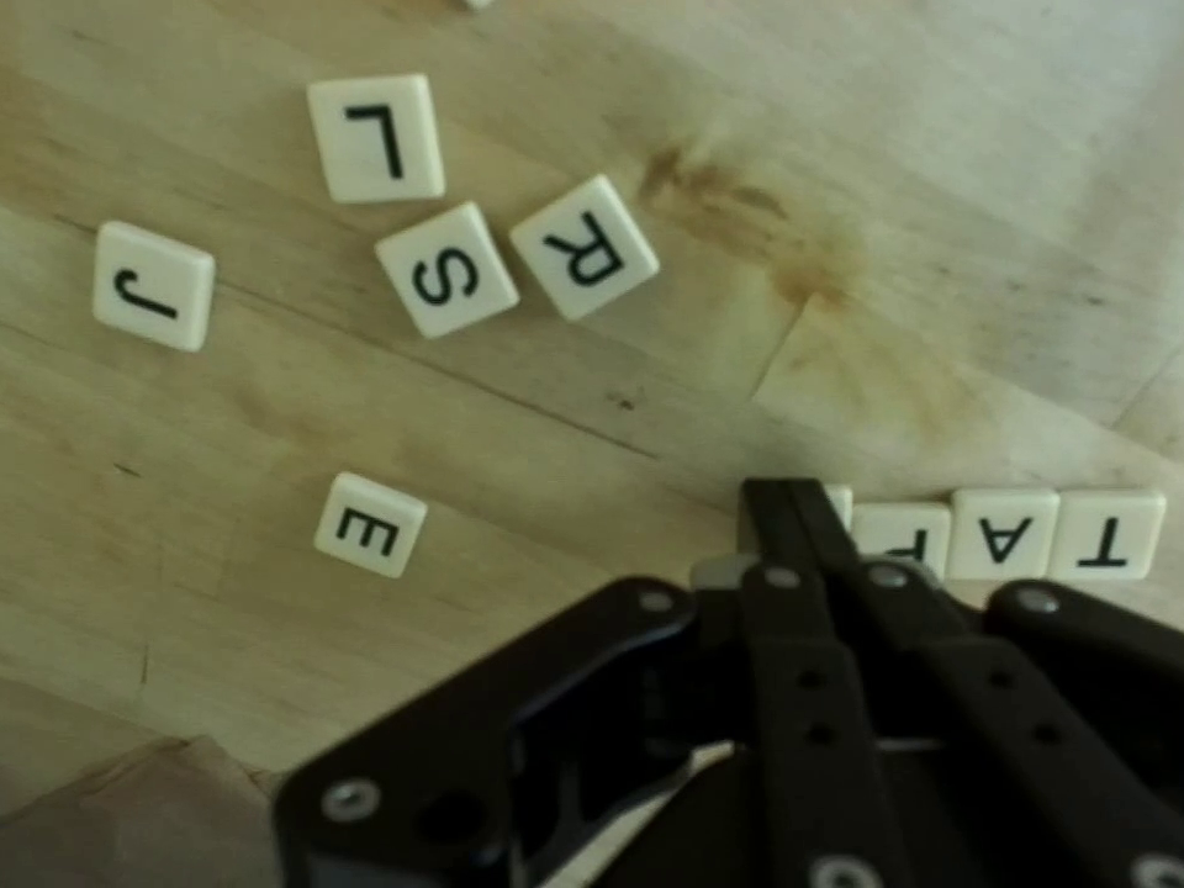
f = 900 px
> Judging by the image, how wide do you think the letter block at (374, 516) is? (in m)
0.019 m
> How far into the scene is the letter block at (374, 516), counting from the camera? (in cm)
17.8 cm
